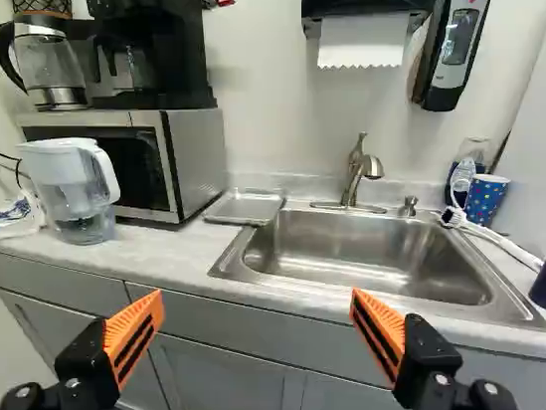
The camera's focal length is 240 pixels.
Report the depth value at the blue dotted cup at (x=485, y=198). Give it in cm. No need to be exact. 65
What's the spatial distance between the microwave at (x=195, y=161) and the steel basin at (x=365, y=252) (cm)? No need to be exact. 64
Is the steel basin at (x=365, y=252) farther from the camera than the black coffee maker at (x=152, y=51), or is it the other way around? steel basin
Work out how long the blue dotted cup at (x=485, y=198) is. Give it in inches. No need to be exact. 5
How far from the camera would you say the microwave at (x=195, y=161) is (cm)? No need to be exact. 72
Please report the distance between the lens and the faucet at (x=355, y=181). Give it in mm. 760
